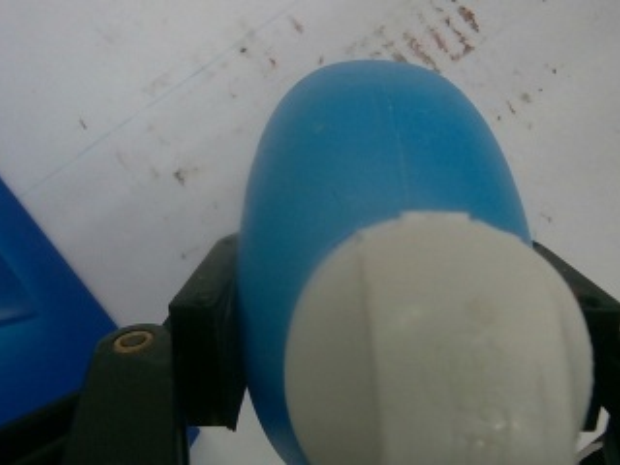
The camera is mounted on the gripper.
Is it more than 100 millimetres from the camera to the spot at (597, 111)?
yep
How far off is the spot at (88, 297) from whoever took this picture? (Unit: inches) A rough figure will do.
Somewhere near 9 inches.
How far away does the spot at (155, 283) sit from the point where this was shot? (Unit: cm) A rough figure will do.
Somewhere near 23 centimetres.
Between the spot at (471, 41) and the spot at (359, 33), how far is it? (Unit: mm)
63 millimetres or so.
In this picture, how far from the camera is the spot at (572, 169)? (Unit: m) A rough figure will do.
I'd say 0.23 metres.
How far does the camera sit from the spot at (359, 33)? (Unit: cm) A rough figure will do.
That's 23 centimetres.
